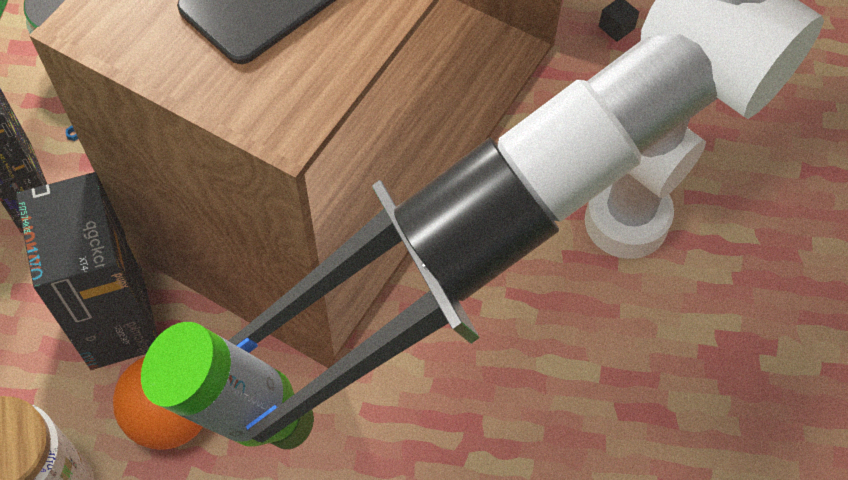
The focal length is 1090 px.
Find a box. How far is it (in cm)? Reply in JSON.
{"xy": [87, 270], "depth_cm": 80.7}
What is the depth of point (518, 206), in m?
0.525
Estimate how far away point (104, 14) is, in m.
0.733
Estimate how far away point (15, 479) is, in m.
0.763
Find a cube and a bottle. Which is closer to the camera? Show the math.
Cube: pixel (618, 19), depth ≈ 110.2 cm
Bottle: pixel (217, 385), depth ≈ 53.5 cm
Compare the depths: 53.5 < 110.2
Closer: bottle
